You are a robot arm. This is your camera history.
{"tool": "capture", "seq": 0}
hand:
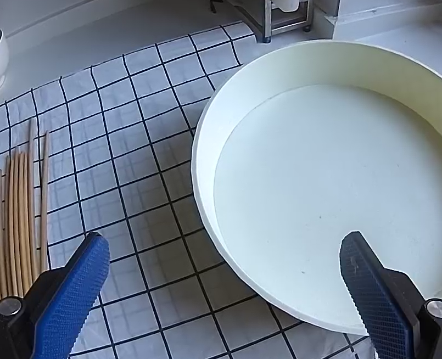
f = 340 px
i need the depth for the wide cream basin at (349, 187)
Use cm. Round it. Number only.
30
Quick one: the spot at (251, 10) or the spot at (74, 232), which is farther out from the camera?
spot at (251, 10)
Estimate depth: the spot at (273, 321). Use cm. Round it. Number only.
26
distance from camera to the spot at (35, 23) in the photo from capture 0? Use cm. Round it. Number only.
49
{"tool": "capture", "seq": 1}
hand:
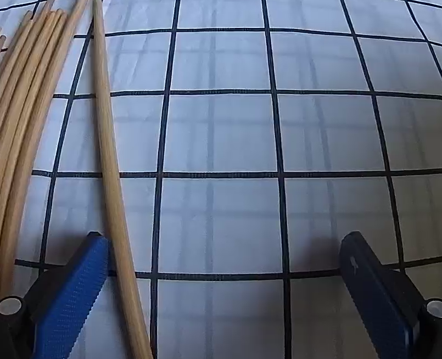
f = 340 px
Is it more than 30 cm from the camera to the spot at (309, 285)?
no
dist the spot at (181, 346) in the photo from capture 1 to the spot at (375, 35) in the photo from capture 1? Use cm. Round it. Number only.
17
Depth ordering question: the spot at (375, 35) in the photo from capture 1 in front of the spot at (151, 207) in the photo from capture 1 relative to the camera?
no
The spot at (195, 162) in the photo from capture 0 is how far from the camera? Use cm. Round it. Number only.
26
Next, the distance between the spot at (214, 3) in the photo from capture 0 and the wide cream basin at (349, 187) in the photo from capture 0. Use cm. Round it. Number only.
40
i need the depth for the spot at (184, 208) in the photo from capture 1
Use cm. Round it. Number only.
13
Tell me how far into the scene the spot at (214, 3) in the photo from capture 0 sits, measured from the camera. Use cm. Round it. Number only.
52
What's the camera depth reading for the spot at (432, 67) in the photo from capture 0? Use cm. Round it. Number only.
41
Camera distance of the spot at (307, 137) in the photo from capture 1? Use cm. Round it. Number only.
14
